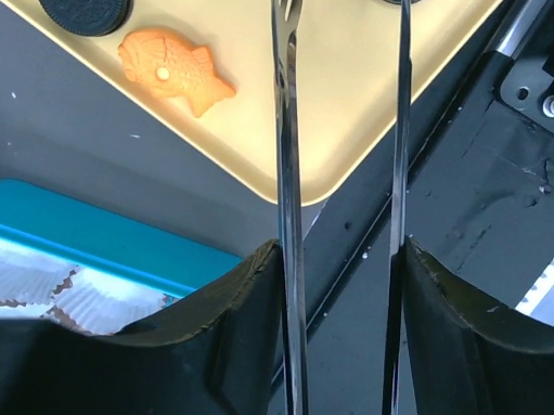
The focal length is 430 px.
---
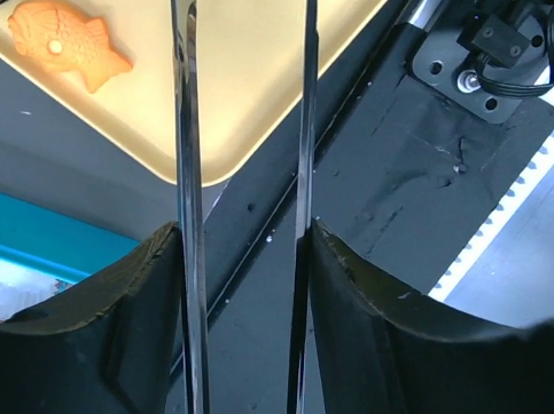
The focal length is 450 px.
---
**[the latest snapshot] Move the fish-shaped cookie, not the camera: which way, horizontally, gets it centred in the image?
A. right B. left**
A

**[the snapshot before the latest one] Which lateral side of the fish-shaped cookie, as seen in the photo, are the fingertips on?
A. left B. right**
B

